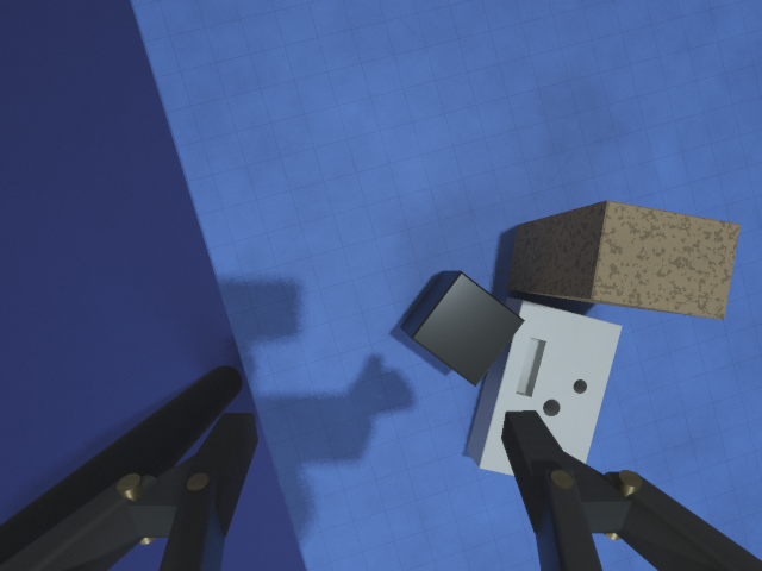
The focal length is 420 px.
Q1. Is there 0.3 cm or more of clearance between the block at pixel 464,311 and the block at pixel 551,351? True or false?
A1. true

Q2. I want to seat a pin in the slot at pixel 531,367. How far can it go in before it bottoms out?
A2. around 0.9 cm

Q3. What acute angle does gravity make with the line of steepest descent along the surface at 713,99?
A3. around 90 deg

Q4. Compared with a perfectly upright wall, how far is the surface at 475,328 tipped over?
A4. around 90 deg

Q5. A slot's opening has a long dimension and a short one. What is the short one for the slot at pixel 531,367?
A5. around 1.1 cm

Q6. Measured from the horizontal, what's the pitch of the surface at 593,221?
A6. around 90 deg

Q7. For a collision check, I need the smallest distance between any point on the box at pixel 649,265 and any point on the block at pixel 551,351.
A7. around 0.5 cm

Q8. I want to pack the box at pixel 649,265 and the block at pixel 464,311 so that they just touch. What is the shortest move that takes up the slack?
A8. around 1.7 cm

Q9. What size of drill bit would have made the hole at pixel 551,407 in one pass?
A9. around 1.1 cm

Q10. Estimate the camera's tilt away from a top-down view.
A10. around 5 deg

